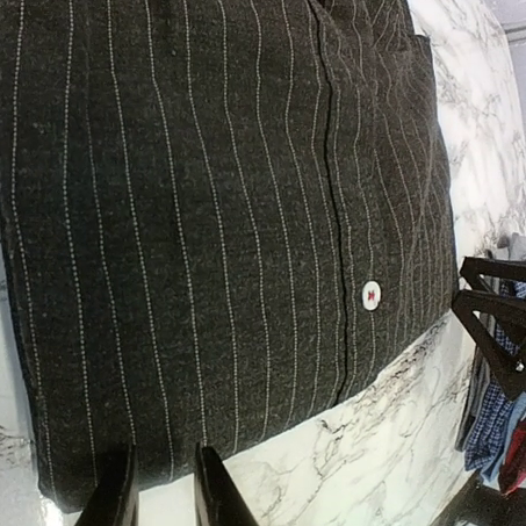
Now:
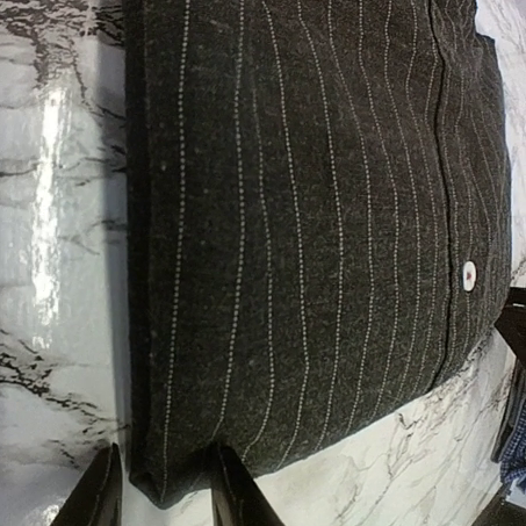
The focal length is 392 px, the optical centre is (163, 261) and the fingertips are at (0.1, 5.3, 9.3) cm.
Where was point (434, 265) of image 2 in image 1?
[316, 294]
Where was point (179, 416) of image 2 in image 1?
[55, 450]
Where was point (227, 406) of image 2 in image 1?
[94, 443]
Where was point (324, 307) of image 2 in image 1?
[179, 349]
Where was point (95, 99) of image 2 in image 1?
out of view
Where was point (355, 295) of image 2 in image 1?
[213, 336]
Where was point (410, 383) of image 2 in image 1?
[303, 404]
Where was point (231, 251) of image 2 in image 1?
[71, 319]
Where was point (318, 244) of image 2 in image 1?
[167, 296]
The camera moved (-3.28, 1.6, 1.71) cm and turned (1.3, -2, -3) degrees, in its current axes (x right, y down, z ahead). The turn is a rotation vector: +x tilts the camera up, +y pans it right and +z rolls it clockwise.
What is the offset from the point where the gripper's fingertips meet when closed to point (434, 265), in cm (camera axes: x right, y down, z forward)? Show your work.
In image 1: (316, 294)
Lens distortion: too large to triangulate
Depth ~ 11.1 cm
Right of the camera ~ 9.2 cm
Down from the camera ~ 0.1 cm
Offset = (right, down, depth) - fingertips = (9.2, 0.1, 11.1) - (0.1, 5.3, 9.3) = (9.1, -5.2, 1.8) cm
Between the fingers? no
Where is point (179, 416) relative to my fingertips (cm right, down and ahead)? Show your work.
In image 1: (55, 450)
Lens distortion: too large to triangulate
Depth ~ 8.8 cm
Right of the camera ~ 0.4 cm
Down from the camera ~ 3.7 cm
Offset = (right, down, depth) - fingertips = (0.4, 3.7, 8.8) - (0.1, 5.3, 9.3) = (0.3, -1.6, -0.5) cm
Between the fingers? maybe
